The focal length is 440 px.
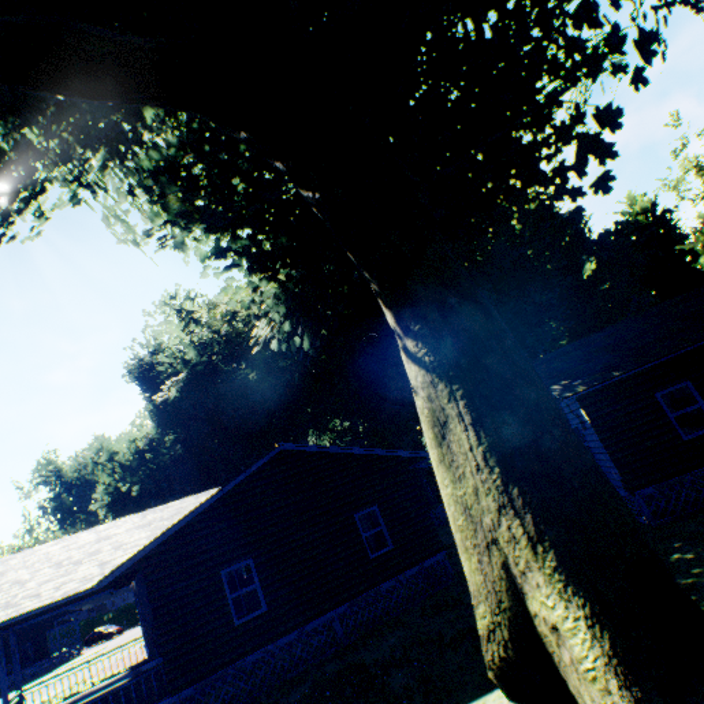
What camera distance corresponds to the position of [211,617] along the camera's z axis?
1238 centimetres

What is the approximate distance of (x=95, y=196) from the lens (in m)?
14.6

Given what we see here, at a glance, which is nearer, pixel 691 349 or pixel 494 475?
pixel 494 475

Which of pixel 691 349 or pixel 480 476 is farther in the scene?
pixel 691 349

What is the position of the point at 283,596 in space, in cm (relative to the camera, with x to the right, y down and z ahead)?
(-219, 778, 1348)

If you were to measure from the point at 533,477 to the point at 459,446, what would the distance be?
143 centimetres

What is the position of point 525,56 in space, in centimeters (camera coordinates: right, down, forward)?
(781, -1336, 2091)

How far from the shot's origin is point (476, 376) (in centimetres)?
783

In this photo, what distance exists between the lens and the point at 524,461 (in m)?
7.10

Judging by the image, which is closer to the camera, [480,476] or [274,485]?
[480,476]

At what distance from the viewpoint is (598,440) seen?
1482 cm

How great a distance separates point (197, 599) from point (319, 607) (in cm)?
387

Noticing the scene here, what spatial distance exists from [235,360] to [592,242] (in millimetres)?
51264

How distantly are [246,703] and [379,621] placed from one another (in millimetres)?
4776

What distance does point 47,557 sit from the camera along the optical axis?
13833mm

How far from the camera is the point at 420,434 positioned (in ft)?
136

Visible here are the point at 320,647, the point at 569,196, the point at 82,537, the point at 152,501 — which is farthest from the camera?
the point at 152,501

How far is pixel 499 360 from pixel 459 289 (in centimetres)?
160

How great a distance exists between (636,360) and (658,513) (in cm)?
473

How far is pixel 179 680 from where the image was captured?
448 inches

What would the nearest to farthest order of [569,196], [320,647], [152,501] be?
[320,647] → [569,196] → [152,501]

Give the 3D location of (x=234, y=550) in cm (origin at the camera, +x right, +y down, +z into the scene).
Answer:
(-376, 633, 1348)

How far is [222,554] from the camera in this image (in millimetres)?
13269
